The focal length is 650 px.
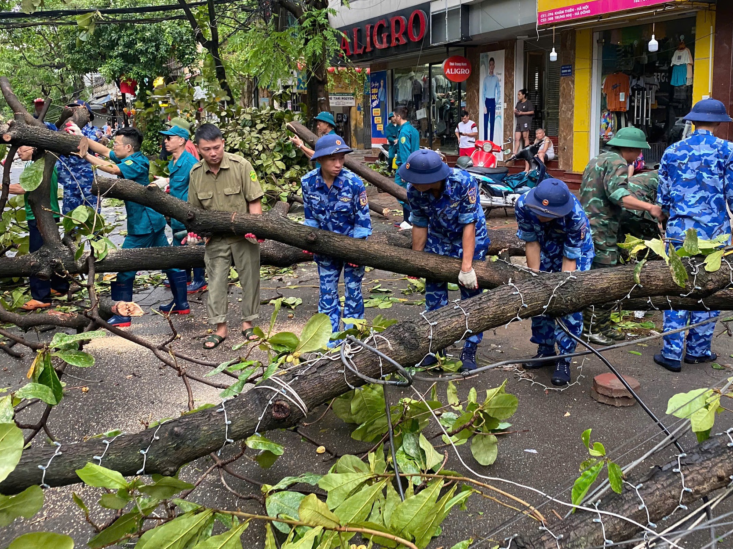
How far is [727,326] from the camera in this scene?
536 centimetres

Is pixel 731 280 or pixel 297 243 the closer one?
pixel 731 280

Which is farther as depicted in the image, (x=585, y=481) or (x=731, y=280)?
(x=731, y=280)

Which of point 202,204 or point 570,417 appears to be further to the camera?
point 202,204

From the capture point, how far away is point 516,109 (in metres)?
13.9

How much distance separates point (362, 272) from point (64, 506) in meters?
2.69

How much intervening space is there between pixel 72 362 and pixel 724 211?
4352 mm

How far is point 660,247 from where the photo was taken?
3204 mm

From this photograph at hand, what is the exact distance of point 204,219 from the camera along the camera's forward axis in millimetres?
5025

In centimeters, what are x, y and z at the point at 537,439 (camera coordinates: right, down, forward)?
(100, 97, 375)

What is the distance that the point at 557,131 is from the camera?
1420 centimetres

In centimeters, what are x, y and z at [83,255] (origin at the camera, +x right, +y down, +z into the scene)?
(-220, -15, 514)

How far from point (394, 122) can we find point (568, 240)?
696cm

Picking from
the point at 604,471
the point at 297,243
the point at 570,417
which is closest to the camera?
the point at 604,471

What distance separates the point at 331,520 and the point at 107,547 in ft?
4.13

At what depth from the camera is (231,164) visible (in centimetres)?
554

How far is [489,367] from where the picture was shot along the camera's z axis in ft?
8.75

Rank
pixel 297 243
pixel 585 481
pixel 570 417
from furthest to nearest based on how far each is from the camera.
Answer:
pixel 297 243
pixel 570 417
pixel 585 481

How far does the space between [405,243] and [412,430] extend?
246cm

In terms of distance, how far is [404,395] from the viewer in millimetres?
4345

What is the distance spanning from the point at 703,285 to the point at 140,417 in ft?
11.4

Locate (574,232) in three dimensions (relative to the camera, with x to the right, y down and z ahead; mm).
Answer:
(1427, -289, 4397)

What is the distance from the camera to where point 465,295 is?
15.9ft
